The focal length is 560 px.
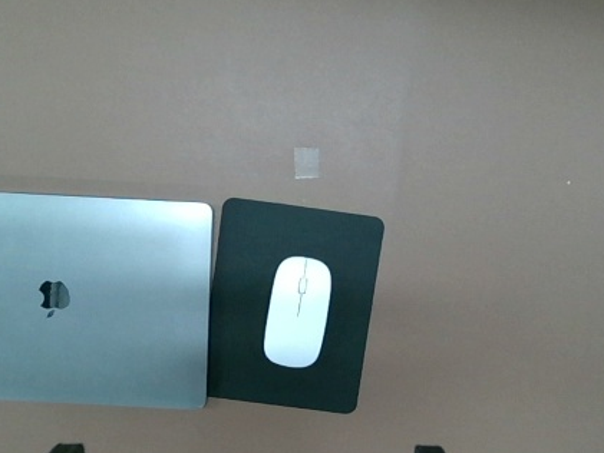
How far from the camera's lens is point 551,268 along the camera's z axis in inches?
22.62

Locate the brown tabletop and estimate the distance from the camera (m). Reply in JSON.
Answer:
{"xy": [510, 85], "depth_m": 0.560}

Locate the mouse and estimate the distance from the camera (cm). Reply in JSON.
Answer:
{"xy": [296, 313], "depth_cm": 56.2}

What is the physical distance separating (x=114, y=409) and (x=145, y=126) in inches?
11.46

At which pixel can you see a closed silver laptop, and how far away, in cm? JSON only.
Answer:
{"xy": [55, 298], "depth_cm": 54.3}

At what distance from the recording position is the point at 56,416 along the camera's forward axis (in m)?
0.56

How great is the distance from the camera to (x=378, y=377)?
22.59 inches

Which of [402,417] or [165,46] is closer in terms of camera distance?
[165,46]

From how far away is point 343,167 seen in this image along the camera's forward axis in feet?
1.83

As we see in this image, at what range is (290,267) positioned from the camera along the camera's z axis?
1.834 ft

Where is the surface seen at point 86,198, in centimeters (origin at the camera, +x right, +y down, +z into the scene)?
(-21.0, -2.7, 53.7)

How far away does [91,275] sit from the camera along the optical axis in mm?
542

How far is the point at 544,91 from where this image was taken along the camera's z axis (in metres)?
0.56

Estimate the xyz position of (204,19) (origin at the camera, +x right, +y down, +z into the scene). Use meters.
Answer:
(-0.095, -0.200, 0.542)

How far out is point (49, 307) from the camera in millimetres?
543

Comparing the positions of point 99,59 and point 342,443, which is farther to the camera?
point 342,443

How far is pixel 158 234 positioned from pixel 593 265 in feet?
1.45

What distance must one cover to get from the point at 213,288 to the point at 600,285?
39.8 cm

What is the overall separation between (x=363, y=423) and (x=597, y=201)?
331 mm
